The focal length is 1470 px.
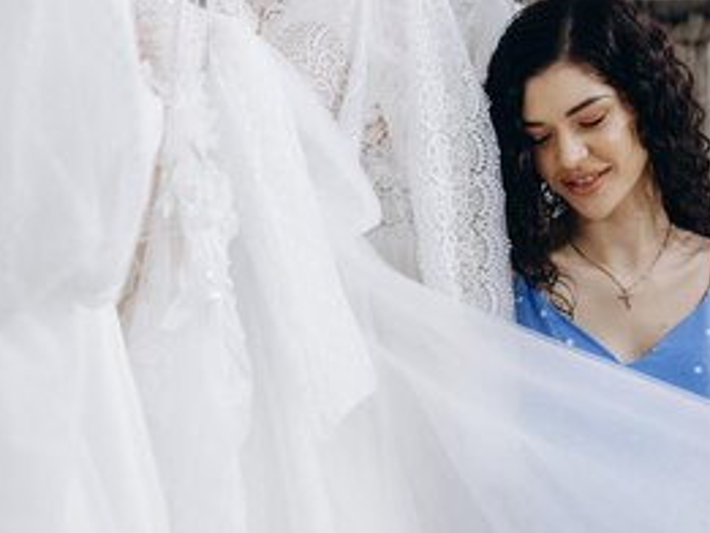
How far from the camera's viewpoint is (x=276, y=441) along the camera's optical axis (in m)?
1.32

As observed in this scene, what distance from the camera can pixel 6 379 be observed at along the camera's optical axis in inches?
36.3

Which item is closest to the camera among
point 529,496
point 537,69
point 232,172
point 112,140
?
point 112,140

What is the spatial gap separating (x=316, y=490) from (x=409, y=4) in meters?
0.62

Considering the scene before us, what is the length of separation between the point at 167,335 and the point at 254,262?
125mm

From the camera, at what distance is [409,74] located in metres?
1.68

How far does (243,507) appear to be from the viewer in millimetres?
1240

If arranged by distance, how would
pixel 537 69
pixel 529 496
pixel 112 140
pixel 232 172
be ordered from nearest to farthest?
1. pixel 112 140
2. pixel 232 172
3. pixel 529 496
4. pixel 537 69

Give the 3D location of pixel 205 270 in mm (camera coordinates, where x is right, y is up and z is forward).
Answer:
(-126, -4, 1239)

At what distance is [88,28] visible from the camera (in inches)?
36.9

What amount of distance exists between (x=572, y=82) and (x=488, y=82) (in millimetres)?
136

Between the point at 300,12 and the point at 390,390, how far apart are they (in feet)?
1.57

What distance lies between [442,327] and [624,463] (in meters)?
0.26

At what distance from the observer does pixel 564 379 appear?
162cm

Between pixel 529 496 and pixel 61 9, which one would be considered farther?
pixel 529 496

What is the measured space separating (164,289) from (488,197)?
23.8 inches

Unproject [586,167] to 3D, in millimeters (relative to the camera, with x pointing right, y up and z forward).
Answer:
(285, 122, 1833)

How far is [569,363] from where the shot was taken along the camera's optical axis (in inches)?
64.0

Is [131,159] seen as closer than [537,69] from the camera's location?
Yes

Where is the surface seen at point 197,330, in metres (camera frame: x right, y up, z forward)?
(-0.13, -0.05, 1.24)

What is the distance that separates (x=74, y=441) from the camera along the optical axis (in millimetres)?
964

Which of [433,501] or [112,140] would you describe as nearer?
[112,140]

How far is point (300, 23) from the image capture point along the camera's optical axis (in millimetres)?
1706
